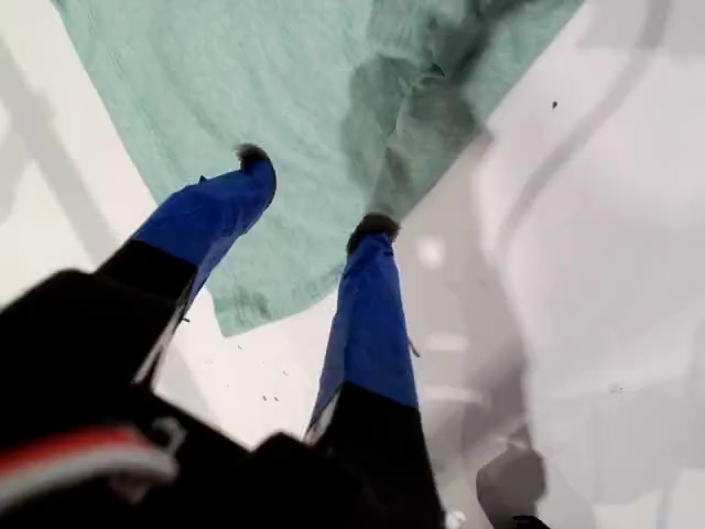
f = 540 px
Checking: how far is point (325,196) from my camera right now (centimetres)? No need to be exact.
28 cm
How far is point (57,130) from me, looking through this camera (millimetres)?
340 mm
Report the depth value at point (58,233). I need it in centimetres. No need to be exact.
37 cm
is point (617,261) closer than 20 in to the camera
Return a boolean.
True
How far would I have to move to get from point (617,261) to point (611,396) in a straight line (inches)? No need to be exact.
3 in
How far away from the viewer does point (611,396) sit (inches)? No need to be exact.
11 in
